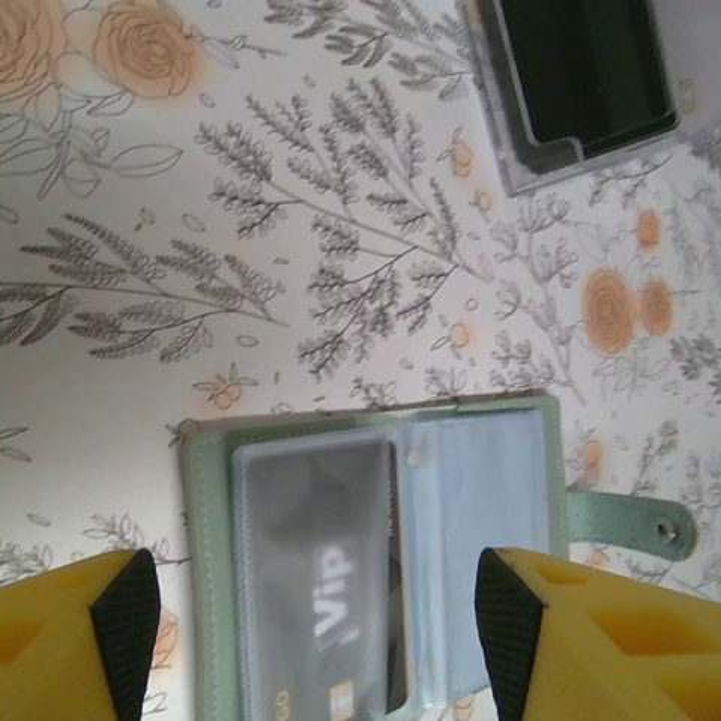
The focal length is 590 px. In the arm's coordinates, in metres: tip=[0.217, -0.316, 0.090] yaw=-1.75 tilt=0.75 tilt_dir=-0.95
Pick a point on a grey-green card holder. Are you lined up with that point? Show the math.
Grey-green card holder: pixel (214, 571)
Where the gripper would land if lowered straight down: (162, 503)
Error right in the image ≈ 0.011 m
Error up in the image ≈ -0.018 m
Image right, in the arm's axes = (cos(yaw), sin(yaw)) = (cos(-1.75), sin(-1.75)) = (-0.178, -0.984)
Image up, in the arm's axes = (-sin(yaw), cos(yaw)) = (0.984, -0.178)
Move = error right · image right + error up · image up = 0.011 · (-0.178, -0.984) + (-0.018) · (0.984, -0.178) = (-0.020, -0.008) m
Goal = tip + move = (0.217, -0.316) + (-0.020, -0.008) = (0.197, -0.324) m
Distance to move = √((-0.020)² + (-0.008)²) = 0.022 m
Lined up (within 0.02 m)? 0.022 ≥ 0.02, so no
